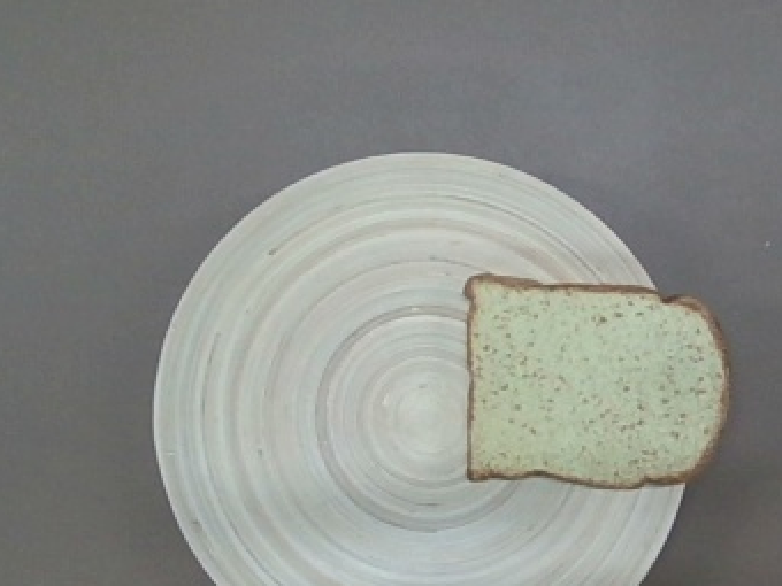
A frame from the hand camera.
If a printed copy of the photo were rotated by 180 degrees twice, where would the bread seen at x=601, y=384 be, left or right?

right

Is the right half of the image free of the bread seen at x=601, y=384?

no

